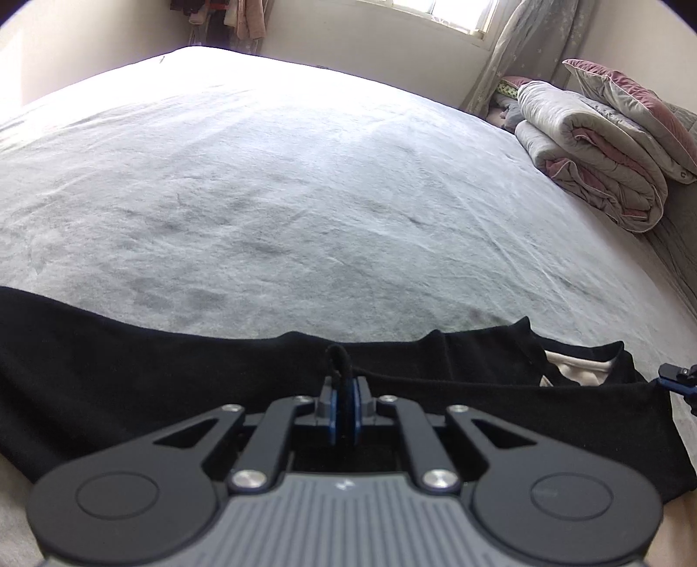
What's the 3D distance the bed near 305,196 to the black garment near 131,371, in centimeters? Leave out the unit.
22.6
What's the 3D distance the surface at 519,214 to the surface at 485,297, in centimeters? Leave out the unit.
27.1
What's the 3D distance the surface at 440,271 to the surface at 509,253, in centimeters? Leave out the unit.
12.8
What's the 3D distance the surface at 477,77 to the surface at 570,274, in centimeters? Leave out the unit.
212.7
i need the depth for the bed near 305,196
In centimeters, please. Leave out the unit.
30.5
What's the z-distance of the black garment near 131,371 from the camera, in centimeters? Leave out the unit.
14.6
Say the depth of the surface at 519,214. In centimeters, please. Leave out the unit.
44.6
